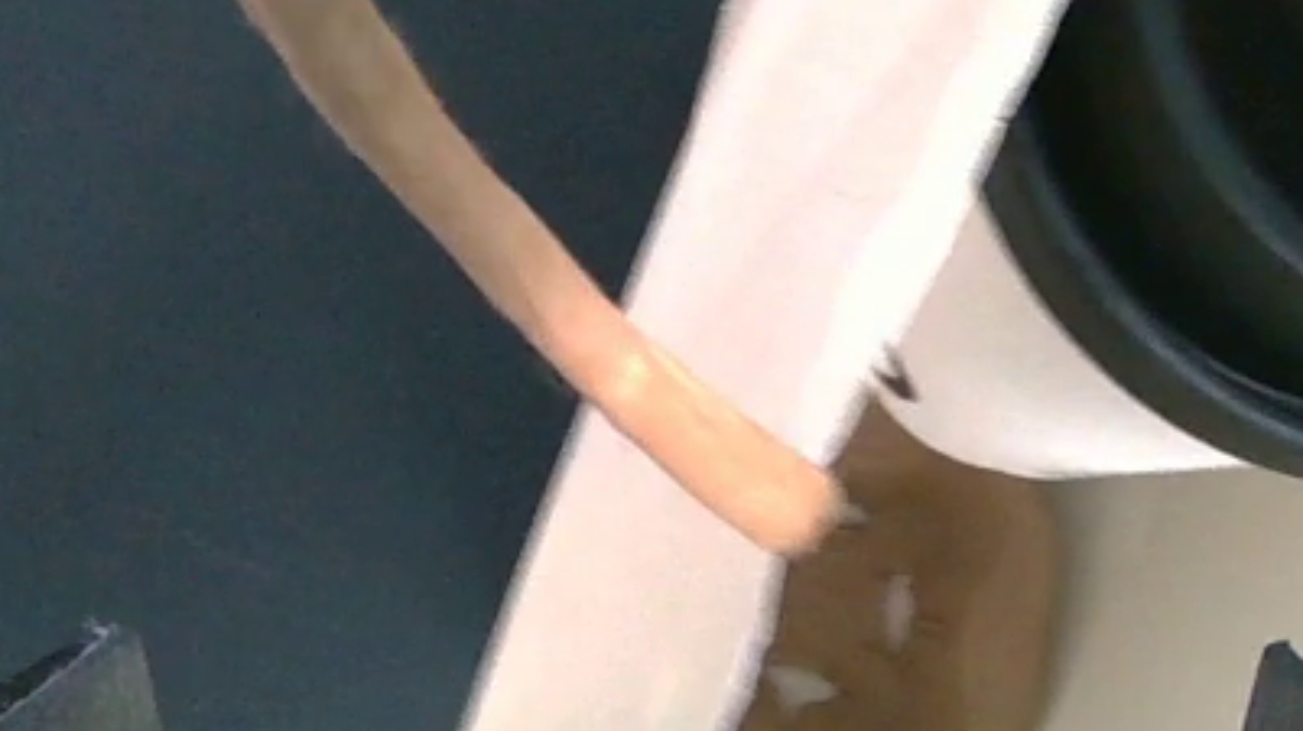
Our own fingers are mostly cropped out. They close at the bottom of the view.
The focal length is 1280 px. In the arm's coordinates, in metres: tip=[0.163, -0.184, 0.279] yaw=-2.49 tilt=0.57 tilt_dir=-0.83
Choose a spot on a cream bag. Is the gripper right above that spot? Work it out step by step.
Cream bag: at (856, 141)
Where the gripper would land: (764, 506)
Gap right in the image: about 0.013 m
Gap up in the image: about 0.048 m
Image right, in the arm's axes = (cos(yaw), sin(yaw)) = (cos(-2.49), sin(-2.49)) = (-0.795, -0.606)
Image up, in the arm's axes = (-sin(yaw), cos(yaw)) = (0.606, -0.795)
Move = gap right * image right + gap up * image up = 0.013 * (-0.795, -0.606) + 0.048 * (0.606, -0.795) = (0.019, -0.046) m
Target = tip + move = (0.163, -0.184) + (0.019, -0.046) = (0.182, -0.230) m
Distance to move = sqrt(0.019^2 + (-0.046)^2) = 0.050 m
Lined up (within 0.02 m)? 0.050 >= 0.02, so no
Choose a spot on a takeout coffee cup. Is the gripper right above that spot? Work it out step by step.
Takeout coffee cup: at (1034, 404)
Where the gripper would land: (764, 506)
Gap right in the image: about 0.038 m
Gap up in the image: about 0.025 m
Image right, in the arm's axes = (cos(yaw), sin(yaw)) = (cos(-2.49), sin(-2.49)) = (-0.795, -0.606)
Image up, in the arm's axes = (-sin(yaw), cos(yaw)) = (0.606, -0.795)
Move = gap right * image right + gap up * image up = 0.038 * (-0.795, -0.606) + 0.025 * (0.606, -0.795) = (-0.015, -0.043) m
Target = tip + move = (0.163, -0.184) + (-0.015, -0.043) = (0.148, -0.227) m
Distance to move = sqrt((-0.015)^2 + (-0.043)^2) = 0.046 m
Lined up (within 0.02 m)? 0.046 >= 0.02, so no
